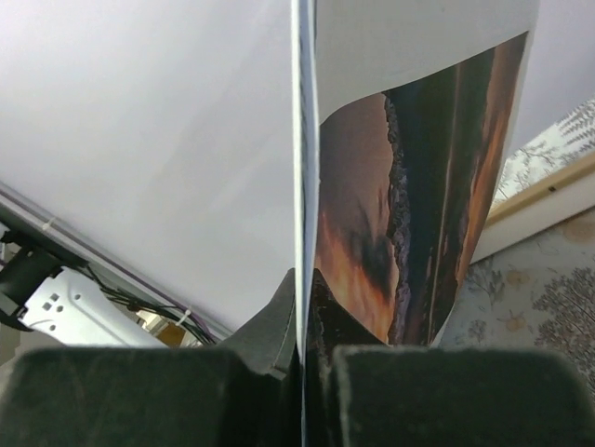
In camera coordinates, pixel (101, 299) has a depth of 39.9 cm.
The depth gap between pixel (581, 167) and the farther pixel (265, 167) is 21.9 cm.
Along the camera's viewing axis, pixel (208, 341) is 72.2 cm out.
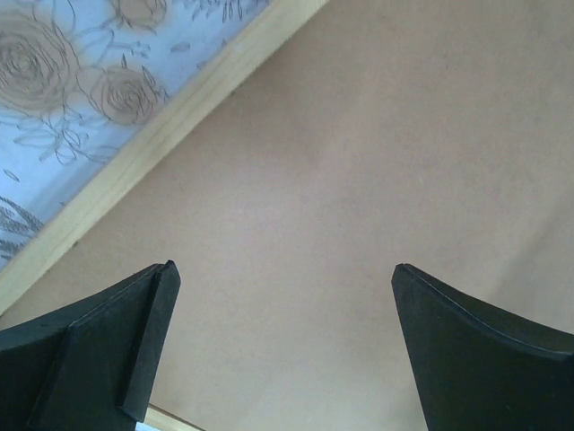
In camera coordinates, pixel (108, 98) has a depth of 17.9 cm.
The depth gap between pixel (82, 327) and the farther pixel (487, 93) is 13.4 cm.
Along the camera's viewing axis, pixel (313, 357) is 28.4 cm out.
